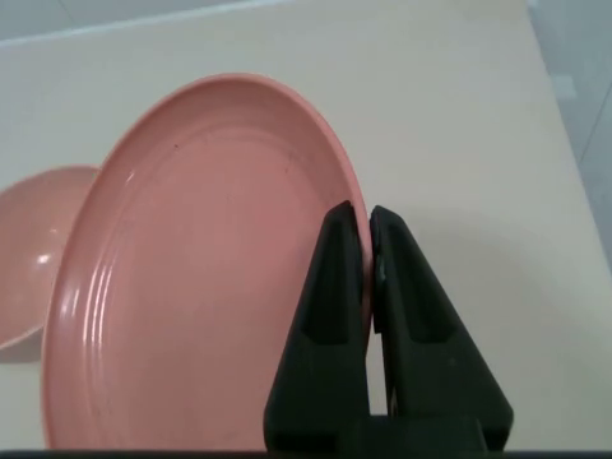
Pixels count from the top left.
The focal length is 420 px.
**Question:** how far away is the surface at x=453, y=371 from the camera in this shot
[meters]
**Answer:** The surface at x=453, y=371 sits about 0.071 m away.

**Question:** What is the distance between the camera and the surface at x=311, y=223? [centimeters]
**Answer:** About 14.2 cm from the camera.

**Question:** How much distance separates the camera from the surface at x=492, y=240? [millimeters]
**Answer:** Roughly 270 mm.

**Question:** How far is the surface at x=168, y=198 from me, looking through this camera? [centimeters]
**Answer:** Depth: 18.5 cm.

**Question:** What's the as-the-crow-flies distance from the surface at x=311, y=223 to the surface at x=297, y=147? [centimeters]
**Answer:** It comes to 2.8 cm.

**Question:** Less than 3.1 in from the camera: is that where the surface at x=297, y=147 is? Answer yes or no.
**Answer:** no

